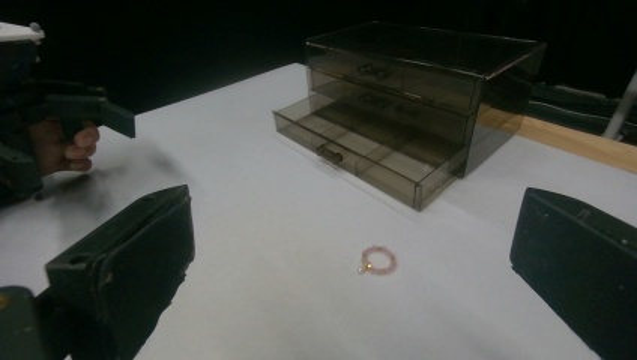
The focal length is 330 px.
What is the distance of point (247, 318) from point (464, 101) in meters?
0.25

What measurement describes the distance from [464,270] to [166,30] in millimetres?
589

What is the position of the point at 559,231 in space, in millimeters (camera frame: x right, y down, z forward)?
(54, 12, 73)

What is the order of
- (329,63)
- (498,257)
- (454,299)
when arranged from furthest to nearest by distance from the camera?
1. (329,63)
2. (498,257)
3. (454,299)

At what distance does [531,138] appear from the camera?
0.38 metres

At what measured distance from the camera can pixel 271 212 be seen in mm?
311

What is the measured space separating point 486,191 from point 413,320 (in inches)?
6.23

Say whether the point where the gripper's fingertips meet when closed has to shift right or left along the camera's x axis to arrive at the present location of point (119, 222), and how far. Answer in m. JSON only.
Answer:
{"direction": "left", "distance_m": 0.050}

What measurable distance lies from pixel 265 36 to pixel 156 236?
0.69m

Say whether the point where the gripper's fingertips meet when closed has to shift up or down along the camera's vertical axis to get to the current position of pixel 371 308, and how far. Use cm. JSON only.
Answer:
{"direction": "down", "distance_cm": 8.2}

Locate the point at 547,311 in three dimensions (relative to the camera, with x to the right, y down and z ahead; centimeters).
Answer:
(15.0, 8.6, 21.1)

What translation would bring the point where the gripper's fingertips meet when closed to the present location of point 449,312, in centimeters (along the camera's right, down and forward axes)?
(7.9, 8.2, 10.4)

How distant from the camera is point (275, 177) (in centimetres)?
35.5

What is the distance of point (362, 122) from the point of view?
15.71 inches

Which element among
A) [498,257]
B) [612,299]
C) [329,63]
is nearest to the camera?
[612,299]

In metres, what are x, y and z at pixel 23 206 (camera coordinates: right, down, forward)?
(-0.319, 0.029, 0.351)

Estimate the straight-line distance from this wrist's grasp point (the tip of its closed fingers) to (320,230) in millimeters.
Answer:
179

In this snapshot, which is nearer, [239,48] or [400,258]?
[400,258]

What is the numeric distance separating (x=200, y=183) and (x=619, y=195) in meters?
0.40

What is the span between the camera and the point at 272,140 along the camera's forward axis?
16.63 inches

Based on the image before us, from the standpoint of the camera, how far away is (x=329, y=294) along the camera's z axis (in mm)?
235

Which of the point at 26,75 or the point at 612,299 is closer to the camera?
the point at 612,299

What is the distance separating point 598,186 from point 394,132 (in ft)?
0.64

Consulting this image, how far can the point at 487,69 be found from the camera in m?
0.28

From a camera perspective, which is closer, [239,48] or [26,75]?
[26,75]

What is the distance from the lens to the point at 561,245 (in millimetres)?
73

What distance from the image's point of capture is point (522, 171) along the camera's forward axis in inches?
12.91
